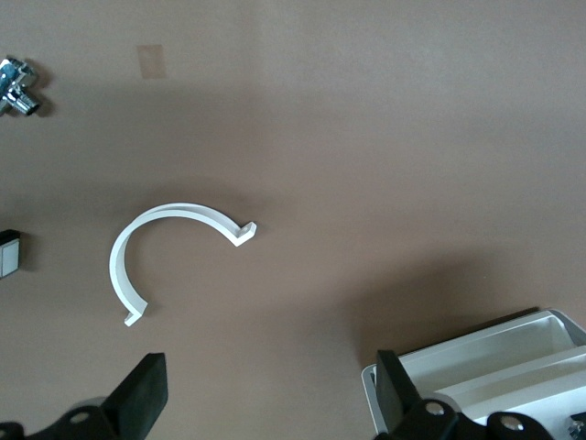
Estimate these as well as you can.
From where the picture was taken, the white C-shaped clip seen at (132, 231) is about 15.1 inches away.
A straight line from point (227, 226) to the white C-shaped clip seen at (132, 231) would be 4.1 inches long.
The photo places point (417, 29) at a depth of 13.2 inches.
Point (276, 96) lies at roughly 13.8 inches from the camera.
Point (54, 71) lies at roughly 13.0 inches from the camera.
